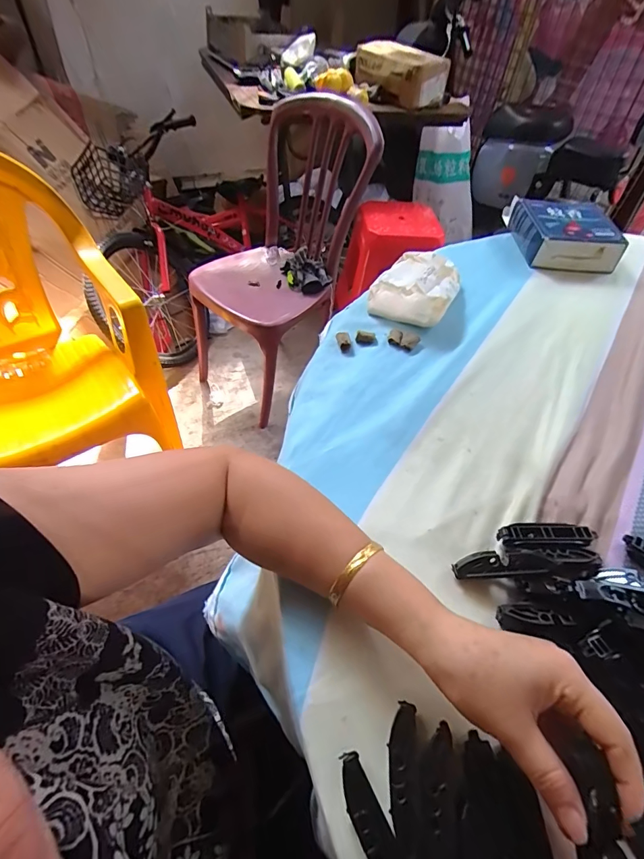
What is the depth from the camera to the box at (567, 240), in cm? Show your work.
Edge pixels: (508, 231), (627, 240)
Physical size parallel to the image plane ≈ 19.8 cm
Size in pixels = √((627 - 508)² + (240 - 231)²) = 119 px
Focal length ≈ 410 px
Depth = focal length · physical size / size in pixels = 410 · 19.8 / 119 = 68.2 cm
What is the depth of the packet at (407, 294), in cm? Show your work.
Edge pixels: (368, 289), (459, 289)
Physical size parallel to the image plane ≈ 12.6 cm
Size in pixels = 459 - 368 = 91 px
Depth = focal length · physical size / size in pixels = 410 · 12.6 / 91 = 56.8 cm
